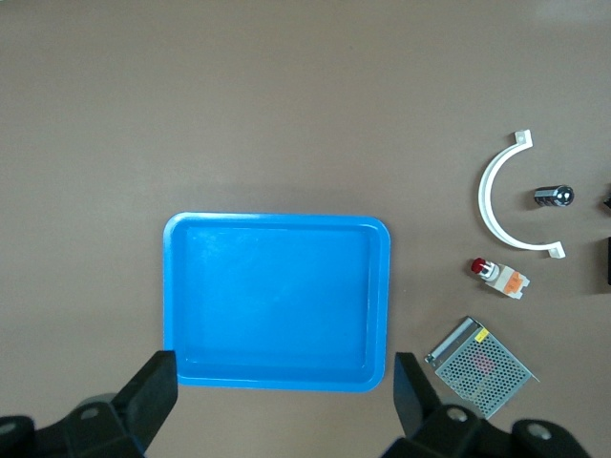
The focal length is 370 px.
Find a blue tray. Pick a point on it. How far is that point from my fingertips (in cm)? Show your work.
Where the fingertips would meet: at (285, 372), depth: about 16.4 cm
Blue tray: at (277, 298), depth: about 57.6 cm
Ahead = object depth - fingertip depth = 57.6 - 16.4 = 41.2 cm
Right of the fingertips: about -3.8 cm
Down from the fingertips: about 3.9 cm
Total distance = sqrt(ahead^2 + right^2 + down^2) = sqrt(41.2^2 + (-3.8)^2 + 3.9^2) = 41.6 cm
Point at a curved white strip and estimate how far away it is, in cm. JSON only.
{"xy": [522, 135], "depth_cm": 53.9}
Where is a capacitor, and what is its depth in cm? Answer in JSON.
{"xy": [552, 196], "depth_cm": 51.7}
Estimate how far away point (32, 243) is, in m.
0.575
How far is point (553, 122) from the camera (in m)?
0.552
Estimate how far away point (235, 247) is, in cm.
57.1
